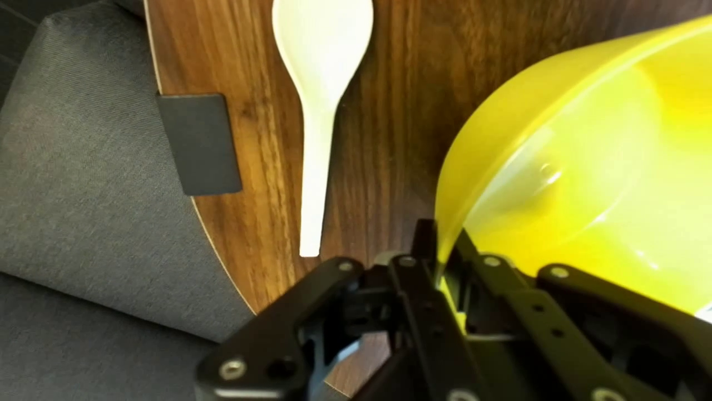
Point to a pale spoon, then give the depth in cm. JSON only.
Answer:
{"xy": [320, 112], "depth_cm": 17.2}

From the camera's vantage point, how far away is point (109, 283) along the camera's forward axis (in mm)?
1061

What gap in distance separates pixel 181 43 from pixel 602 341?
17.4cm

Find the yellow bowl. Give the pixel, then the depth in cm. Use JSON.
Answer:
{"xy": [601, 161], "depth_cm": 21.1}

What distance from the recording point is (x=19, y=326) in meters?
0.976

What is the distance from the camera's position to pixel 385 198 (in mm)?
216

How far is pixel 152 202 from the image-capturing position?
3.095ft

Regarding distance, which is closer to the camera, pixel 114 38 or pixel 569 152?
pixel 569 152

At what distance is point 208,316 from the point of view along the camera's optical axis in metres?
1.193

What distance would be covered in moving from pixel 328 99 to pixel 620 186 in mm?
162

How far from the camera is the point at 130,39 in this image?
0.830 metres

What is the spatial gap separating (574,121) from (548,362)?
0.154 m

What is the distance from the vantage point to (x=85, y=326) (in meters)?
1.053

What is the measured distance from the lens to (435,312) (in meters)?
0.095

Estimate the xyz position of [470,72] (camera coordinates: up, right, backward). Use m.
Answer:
(0.058, 0.050, -0.182)

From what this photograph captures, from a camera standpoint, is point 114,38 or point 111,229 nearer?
point 114,38

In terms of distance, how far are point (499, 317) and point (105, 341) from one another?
123.2 centimetres

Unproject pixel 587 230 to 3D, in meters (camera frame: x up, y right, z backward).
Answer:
(-0.016, 0.126, -0.225)

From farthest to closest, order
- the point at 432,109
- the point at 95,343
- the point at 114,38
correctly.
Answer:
1. the point at 95,343
2. the point at 114,38
3. the point at 432,109
